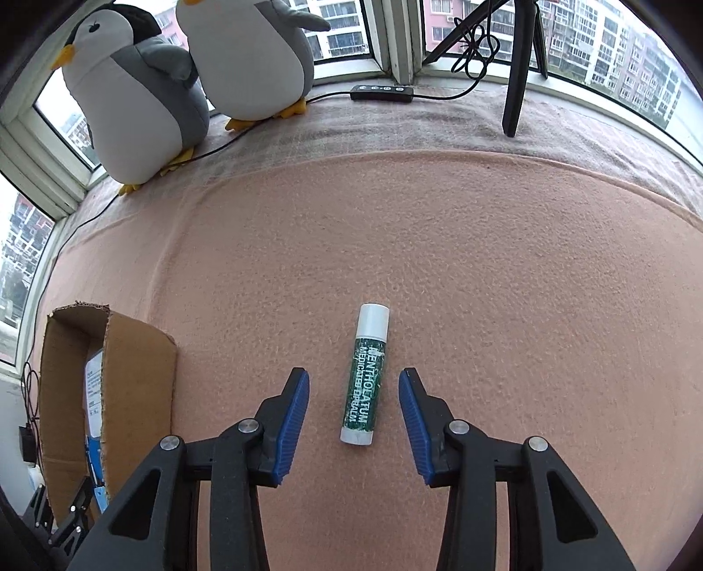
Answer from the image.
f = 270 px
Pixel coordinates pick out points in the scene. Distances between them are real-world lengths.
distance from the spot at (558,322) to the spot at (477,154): 14.6 cm
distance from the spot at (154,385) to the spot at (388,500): 15.3 cm
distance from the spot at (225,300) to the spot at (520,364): 18.8 cm
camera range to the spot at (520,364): 12.7 cm
